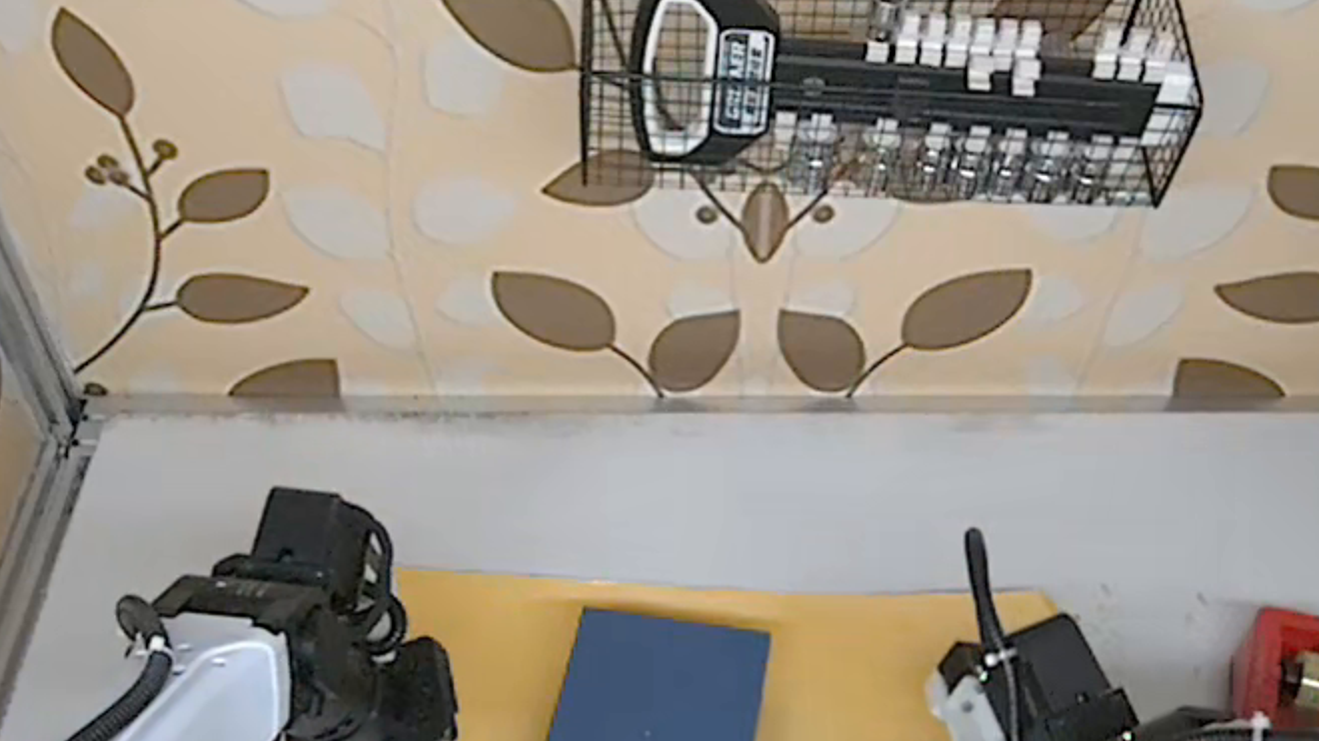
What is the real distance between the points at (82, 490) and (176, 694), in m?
0.654
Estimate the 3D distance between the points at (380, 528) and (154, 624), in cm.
16.7
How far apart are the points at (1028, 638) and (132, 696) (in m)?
0.463
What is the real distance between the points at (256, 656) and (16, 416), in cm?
71.2
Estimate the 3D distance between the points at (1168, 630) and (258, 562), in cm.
66.7
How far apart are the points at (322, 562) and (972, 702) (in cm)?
36.1
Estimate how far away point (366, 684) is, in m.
0.799
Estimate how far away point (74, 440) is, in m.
1.236
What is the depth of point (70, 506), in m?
1.178
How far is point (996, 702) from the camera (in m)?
0.807
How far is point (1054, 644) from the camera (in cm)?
79.6
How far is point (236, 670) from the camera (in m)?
0.629
